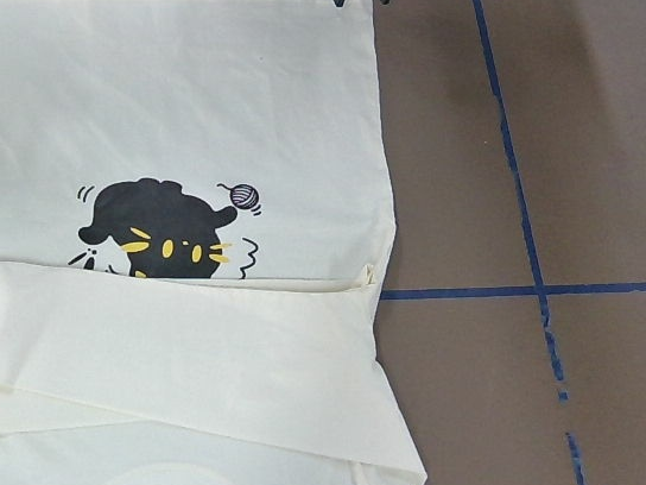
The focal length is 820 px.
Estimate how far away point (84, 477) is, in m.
0.758
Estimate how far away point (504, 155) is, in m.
0.925
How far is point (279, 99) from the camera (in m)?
0.939
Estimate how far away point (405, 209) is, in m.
0.888
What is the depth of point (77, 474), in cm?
75.8
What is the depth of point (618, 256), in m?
0.879
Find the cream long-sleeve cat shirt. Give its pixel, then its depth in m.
(151, 339), 0.812 m
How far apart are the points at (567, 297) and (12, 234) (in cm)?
58.0
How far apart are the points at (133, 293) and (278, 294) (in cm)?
14.6
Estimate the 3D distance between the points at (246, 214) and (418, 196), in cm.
19.0
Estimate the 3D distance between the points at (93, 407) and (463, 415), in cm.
36.1
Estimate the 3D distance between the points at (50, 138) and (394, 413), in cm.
46.2
